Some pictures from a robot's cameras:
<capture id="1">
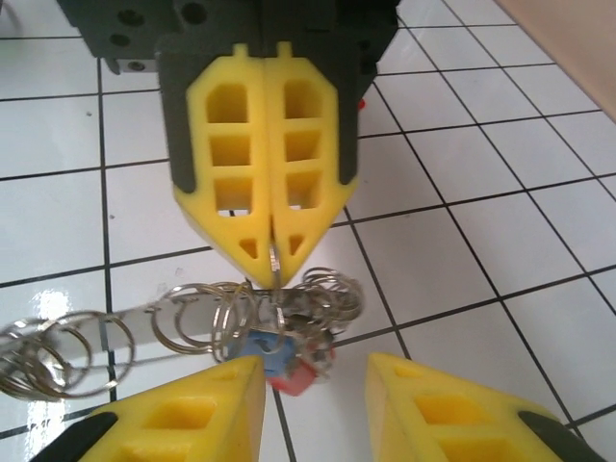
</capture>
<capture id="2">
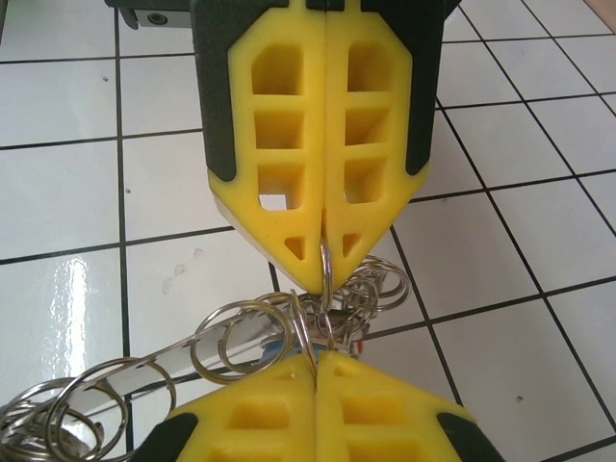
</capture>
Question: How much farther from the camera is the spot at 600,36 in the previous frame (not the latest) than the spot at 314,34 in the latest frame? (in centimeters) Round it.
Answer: 44 cm

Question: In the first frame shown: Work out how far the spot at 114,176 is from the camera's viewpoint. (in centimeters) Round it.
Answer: 33 cm

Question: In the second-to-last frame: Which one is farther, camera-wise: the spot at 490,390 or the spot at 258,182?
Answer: the spot at 258,182

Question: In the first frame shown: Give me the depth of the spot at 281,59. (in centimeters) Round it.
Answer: 10 cm

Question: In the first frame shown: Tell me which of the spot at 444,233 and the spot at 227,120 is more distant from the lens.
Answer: the spot at 444,233

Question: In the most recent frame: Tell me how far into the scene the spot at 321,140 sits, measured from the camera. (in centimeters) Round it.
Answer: 8 cm

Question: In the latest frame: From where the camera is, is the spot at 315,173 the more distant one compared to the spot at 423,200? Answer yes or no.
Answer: no

